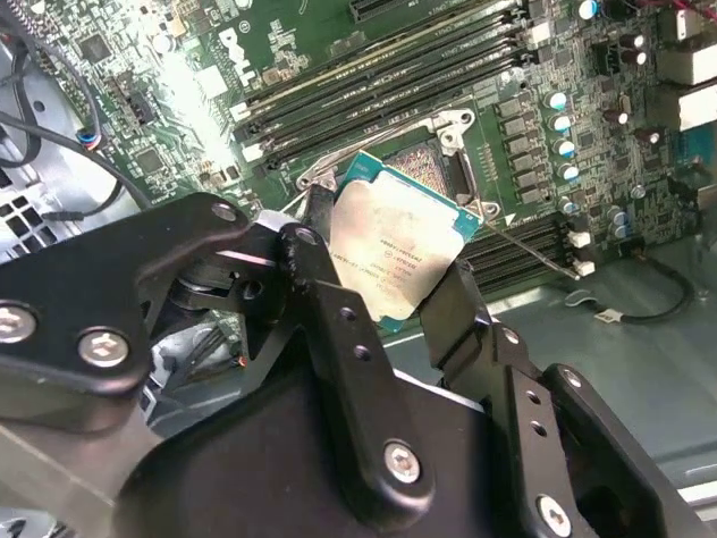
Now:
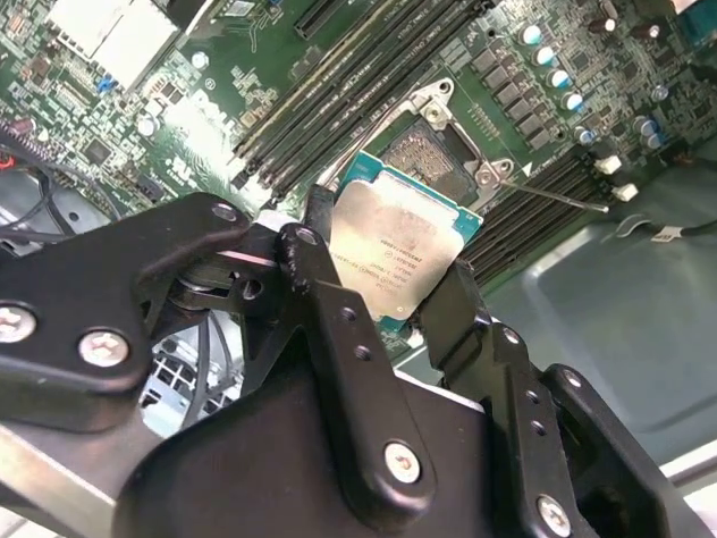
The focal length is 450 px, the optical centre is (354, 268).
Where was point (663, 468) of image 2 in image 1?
hidden
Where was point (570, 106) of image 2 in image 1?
[566, 175]
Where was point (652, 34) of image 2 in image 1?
[652, 140]
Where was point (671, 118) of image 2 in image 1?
[638, 216]
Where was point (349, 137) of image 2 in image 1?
[362, 131]
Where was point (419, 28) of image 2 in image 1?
[463, 55]
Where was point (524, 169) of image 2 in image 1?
[506, 218]
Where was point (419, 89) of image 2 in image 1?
[444, 110]
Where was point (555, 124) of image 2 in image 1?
[547, 187]
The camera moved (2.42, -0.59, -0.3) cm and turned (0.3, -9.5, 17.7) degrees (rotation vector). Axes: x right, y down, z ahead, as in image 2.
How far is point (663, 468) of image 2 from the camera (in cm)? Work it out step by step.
In image 1: hidden, so can't triangulate
Estimated depth ≈ 15.0 cm
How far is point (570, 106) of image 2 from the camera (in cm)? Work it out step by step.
In image 1: (566, 175)
Lens distortion: small
With the camera's turn undone = (566, 175) rotated by (-0.3, 9.5, -17.7) degrees = (621, 91)
Parallax in x = 621 - 570 = 51 px
Pixels from centre = 621 - 354 = 267 px
Depth = (focal length * move right - pixels from centre * move ahead) / parallax = (450 * 2.42 - 267 * (-0.3)) / 51 = (1089 - (-80.1)) / 51 = 1169.1 / 51 = 22.9 cm
